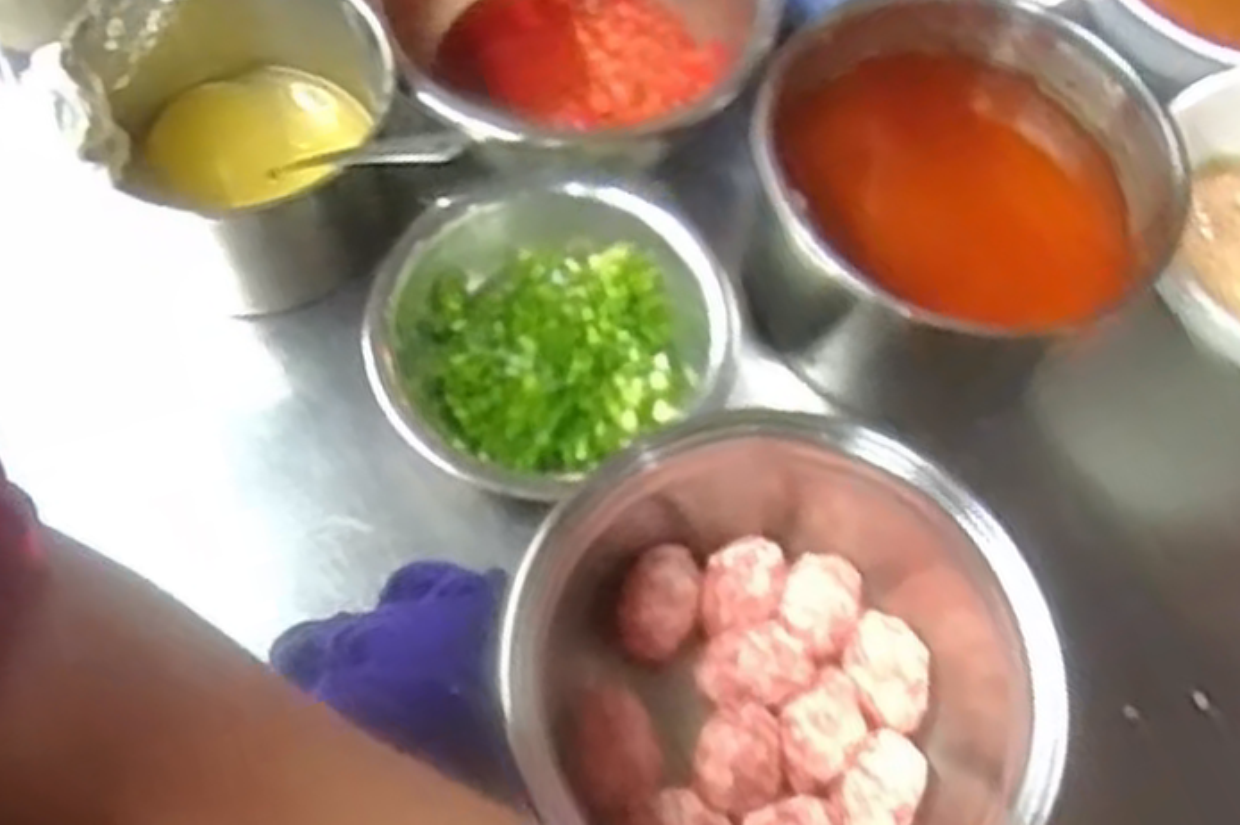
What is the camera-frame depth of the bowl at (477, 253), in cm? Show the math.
Opposite edges: (360, 339), (739, 339)
True size across the line of sight ≈ 18.7 cm
Apparent size = 739 - 360 = 379 px
Focal length ≈ 1350 px
Depth = focal length * true size / apparent size = 1350 * 18.7 / 379 = 66.6 cm
